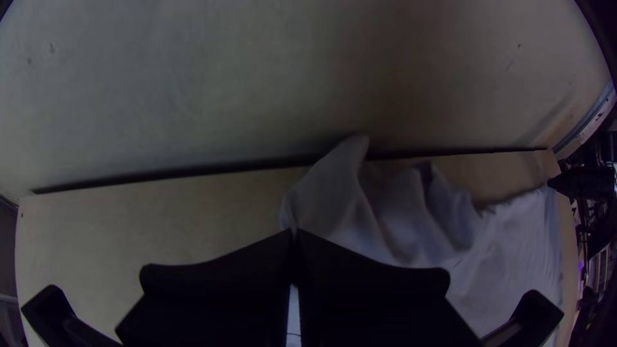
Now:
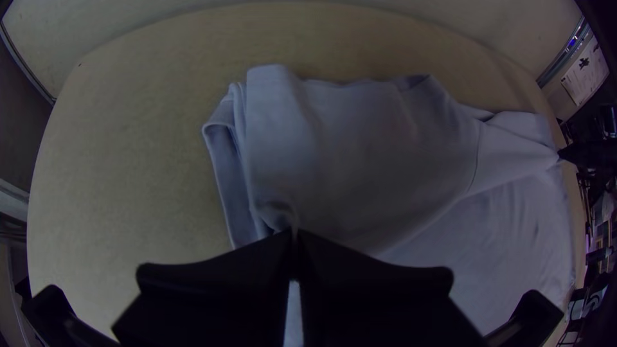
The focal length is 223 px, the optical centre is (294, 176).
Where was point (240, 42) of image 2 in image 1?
hidden
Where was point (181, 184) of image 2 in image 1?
out of view
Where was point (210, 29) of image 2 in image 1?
[133, 255]
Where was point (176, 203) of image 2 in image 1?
out of view
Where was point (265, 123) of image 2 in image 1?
out of view
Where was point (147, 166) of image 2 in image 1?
out of view
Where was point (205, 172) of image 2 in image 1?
out of view
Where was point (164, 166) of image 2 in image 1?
out of view
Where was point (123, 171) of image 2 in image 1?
out of view
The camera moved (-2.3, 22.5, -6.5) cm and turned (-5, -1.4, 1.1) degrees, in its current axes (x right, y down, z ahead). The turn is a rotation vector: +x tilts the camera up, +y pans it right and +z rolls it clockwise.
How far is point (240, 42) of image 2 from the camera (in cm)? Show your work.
Same point in image 1: hidden, so can't triangulate
Estimated depth ≈ 19.9 cm
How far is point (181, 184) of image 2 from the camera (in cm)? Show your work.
Same point in image 1: out of view, so can't triangulate
Estimated depth ≈ 14.3 cm
